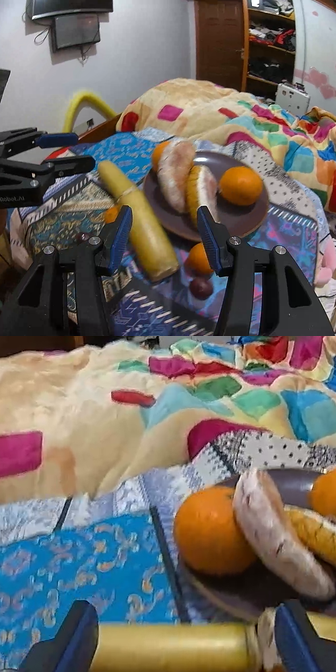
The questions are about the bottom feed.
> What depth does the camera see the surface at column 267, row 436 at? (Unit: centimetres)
approximately 49.6 centimetres
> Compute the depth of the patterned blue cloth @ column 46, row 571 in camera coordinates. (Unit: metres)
approximately 0.285 metres
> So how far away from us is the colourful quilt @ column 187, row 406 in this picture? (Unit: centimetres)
approximately 52.5 centimetres
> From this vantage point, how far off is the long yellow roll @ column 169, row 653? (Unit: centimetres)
approximately 18.6 centimetres
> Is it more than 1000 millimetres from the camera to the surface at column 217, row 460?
no
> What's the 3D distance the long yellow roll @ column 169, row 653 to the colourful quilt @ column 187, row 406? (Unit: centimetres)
approximately 40.9 centimetres
